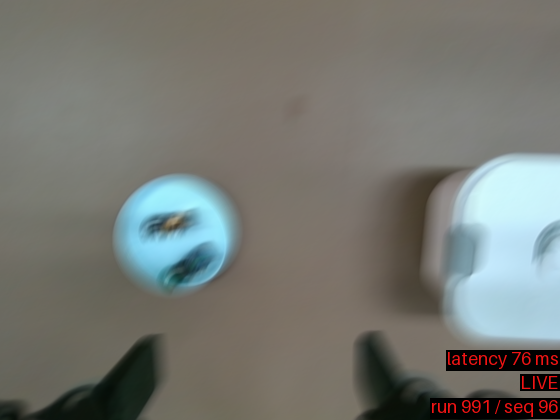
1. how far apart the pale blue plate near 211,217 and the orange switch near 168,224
approximately 69mm
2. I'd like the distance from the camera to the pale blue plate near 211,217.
approximately 561mm
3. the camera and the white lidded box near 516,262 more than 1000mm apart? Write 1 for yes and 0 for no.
0
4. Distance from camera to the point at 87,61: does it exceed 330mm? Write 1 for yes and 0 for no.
1
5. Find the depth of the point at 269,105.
approximately 539mm
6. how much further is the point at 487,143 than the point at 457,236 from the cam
approximately 133mm
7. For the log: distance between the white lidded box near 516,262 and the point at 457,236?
approximately 83mm
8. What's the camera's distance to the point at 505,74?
approximately 535mm
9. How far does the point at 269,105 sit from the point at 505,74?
approximately 381mm
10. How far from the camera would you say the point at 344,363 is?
approximately 600mm
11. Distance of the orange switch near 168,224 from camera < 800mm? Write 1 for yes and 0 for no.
1
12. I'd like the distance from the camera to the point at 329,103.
approximately 539mm
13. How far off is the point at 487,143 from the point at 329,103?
approximately 268mm
